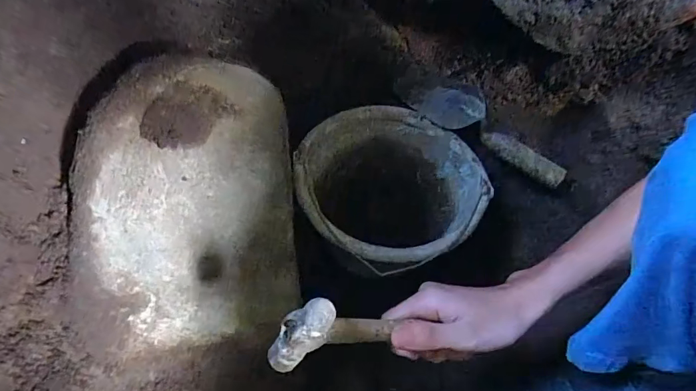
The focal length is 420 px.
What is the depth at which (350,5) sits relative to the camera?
574 millimetres

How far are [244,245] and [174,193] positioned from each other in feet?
0.278

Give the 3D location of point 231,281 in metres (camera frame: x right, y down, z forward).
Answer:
(-0.122, 0.090, 0.436)

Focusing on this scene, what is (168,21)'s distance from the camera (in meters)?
0.521

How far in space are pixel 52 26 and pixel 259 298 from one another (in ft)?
1.134

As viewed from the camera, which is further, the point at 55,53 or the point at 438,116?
the point at 438,116

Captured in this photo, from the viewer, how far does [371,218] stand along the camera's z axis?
0.752 m

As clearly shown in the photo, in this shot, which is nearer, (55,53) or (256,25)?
(55,53)

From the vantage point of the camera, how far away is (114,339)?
17.06 inches

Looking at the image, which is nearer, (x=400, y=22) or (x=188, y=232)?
(x=188, y=232)

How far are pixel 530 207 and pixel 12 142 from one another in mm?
671

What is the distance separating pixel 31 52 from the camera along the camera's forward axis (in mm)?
408

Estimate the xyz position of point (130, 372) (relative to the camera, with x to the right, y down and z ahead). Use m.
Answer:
(-0.231, 0.187, 0.443)

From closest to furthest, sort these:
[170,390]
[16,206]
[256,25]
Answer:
[16,206] < [170,390] < [256,25]

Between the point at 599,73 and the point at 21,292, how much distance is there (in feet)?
2.319

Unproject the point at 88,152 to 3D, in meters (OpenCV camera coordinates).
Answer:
(-0.249, -0.041, 0.402)

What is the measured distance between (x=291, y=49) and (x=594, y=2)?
38.9 cm

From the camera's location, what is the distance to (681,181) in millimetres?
348

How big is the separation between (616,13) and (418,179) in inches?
13.47

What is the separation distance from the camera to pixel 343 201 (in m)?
0.731

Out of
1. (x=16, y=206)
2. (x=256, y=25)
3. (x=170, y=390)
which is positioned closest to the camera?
(x=16, y=206)

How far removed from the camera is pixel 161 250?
41.3cm

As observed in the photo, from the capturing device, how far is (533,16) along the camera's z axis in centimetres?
47.7
